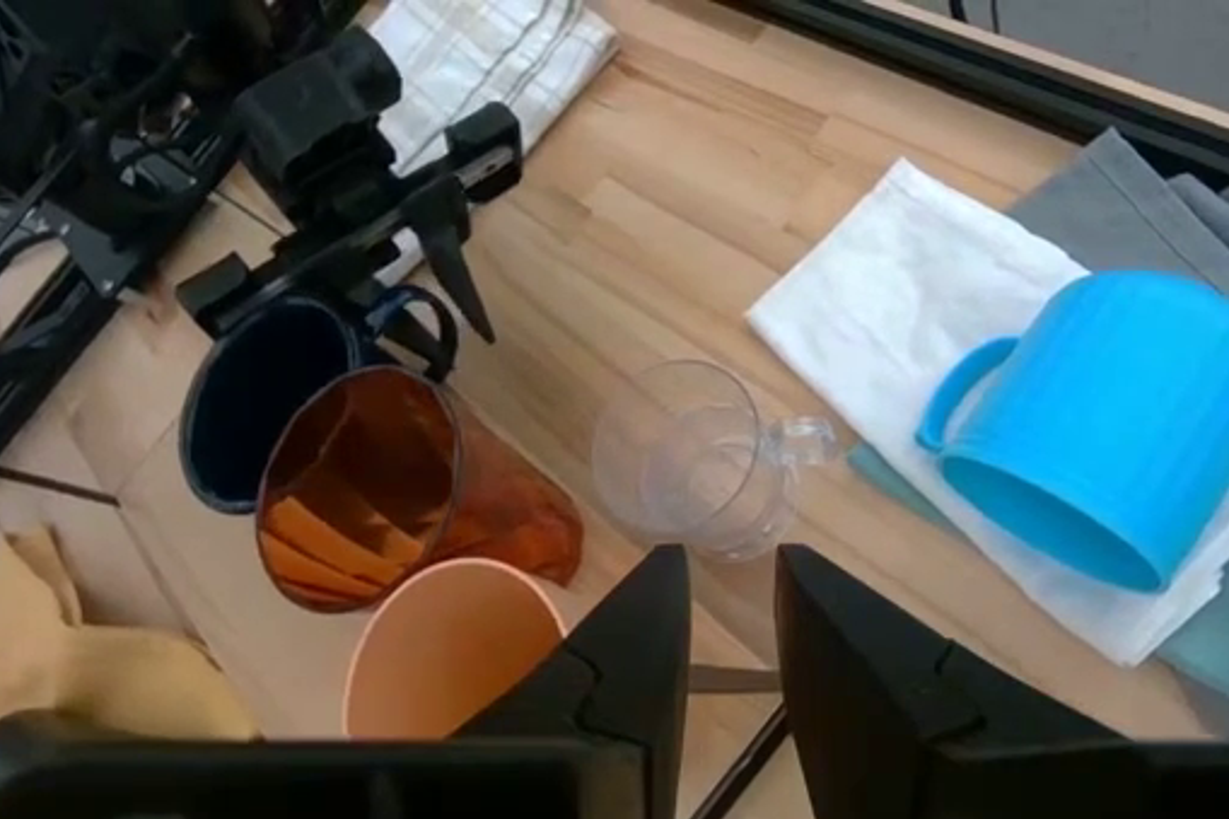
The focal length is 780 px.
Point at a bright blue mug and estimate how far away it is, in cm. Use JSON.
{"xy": [1094, 455], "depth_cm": 24.0}
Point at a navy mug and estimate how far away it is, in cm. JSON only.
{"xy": [295, 346], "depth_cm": 35.7}
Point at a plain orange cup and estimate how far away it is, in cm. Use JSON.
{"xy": [472, 619], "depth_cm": 24.7}
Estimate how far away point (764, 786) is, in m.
0.33
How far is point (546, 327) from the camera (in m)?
0.46
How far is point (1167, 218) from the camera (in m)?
0.33
